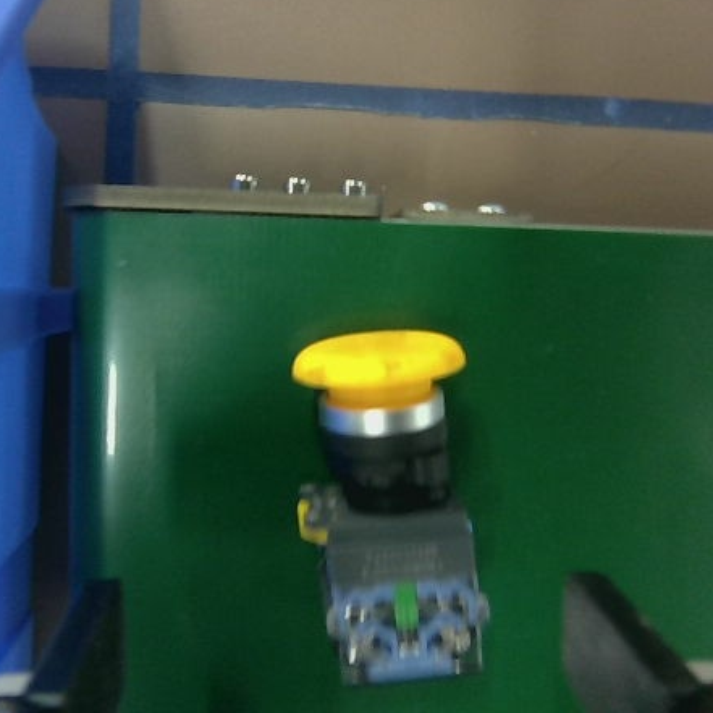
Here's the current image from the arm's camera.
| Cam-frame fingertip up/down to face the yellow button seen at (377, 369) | up |
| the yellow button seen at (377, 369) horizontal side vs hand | right |
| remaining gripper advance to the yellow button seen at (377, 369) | 1.0 inches |
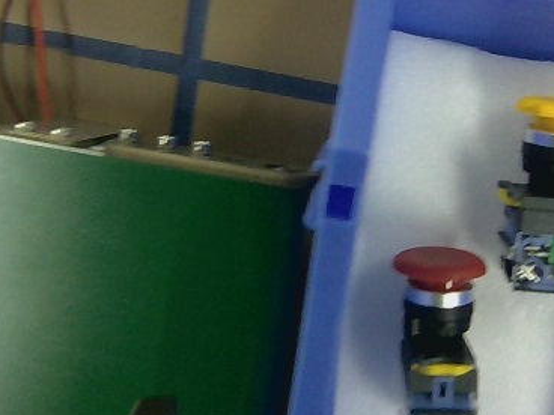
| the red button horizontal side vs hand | right |
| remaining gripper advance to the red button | 4.7 inches |
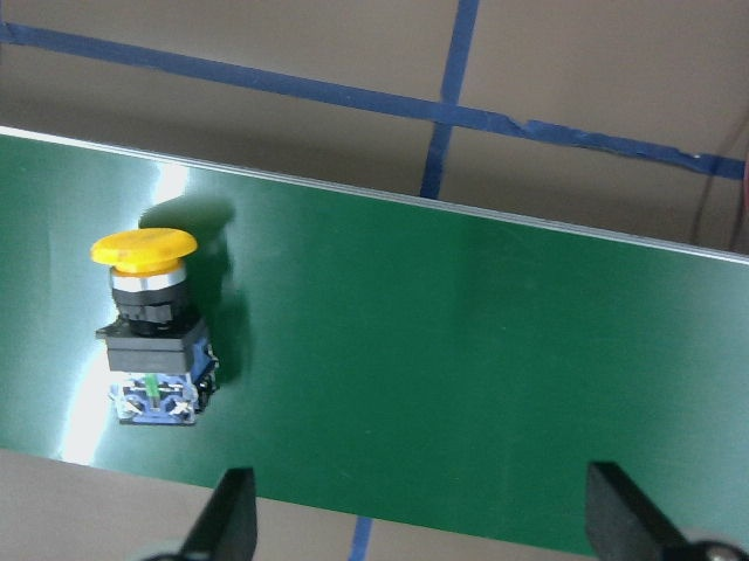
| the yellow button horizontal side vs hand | left |
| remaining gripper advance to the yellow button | 2.0 inches |
